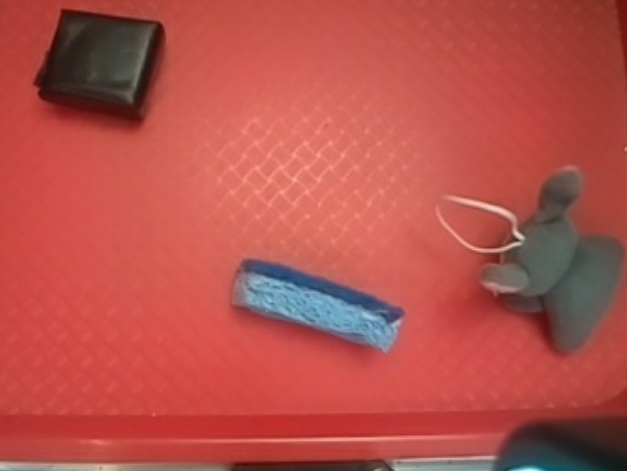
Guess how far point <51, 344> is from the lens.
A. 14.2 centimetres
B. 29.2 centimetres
B. 29.2 centimetres

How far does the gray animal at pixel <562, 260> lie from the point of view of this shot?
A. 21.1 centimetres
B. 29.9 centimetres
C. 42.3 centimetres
B. 29.9 centimetres

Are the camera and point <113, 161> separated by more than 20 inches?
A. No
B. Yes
A. No

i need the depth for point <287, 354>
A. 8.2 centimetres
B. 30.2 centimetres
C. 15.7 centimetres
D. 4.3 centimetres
B. 30.2 centimetres

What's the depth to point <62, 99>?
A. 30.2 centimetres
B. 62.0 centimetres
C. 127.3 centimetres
A. 30.2 centimetres

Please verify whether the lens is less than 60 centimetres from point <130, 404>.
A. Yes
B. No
A. Yes

